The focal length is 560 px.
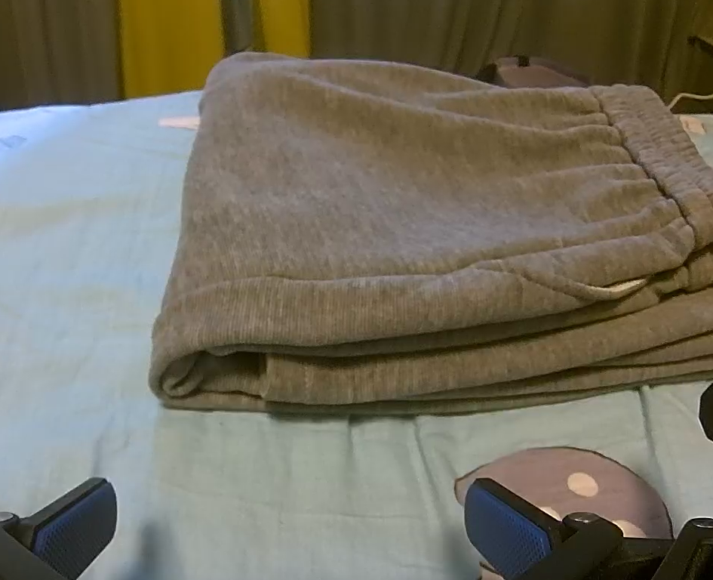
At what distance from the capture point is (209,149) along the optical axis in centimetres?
27.1

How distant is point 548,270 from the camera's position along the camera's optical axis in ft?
0.72

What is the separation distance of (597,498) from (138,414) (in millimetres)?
187

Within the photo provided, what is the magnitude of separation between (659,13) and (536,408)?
1.39 metres

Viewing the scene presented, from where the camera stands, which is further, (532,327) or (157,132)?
(157,132)

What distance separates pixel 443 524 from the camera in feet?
0.63

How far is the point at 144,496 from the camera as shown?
0.18m

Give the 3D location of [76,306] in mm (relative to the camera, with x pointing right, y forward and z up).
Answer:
(-133, 248, -6)

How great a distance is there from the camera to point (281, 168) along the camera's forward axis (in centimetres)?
26.0

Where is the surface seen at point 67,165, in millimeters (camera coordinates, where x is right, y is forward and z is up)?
(-203, 363, 94)

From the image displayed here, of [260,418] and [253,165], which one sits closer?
[260,418]

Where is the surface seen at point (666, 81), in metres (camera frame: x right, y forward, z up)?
(0.839, 1.284, 0.569)

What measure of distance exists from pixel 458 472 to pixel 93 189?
0.28 m

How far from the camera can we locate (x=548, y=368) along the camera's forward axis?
22.2 cm

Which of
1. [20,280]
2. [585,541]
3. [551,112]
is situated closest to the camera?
[585,541]

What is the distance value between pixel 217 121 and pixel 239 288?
12.7cm

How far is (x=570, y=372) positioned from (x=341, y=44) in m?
1.05

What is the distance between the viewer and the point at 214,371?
20.8 centimetres

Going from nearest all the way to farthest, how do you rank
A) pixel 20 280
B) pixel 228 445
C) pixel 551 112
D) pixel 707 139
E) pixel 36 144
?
pixel 228 445 → pixel 20 280 → pixel 551 112 → pixel 36 144 → pixel 707 139

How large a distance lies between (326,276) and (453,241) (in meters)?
0.06

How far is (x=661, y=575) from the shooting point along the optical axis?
7.2cm

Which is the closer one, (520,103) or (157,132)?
(520,103)

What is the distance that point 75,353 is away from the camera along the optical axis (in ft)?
0.74
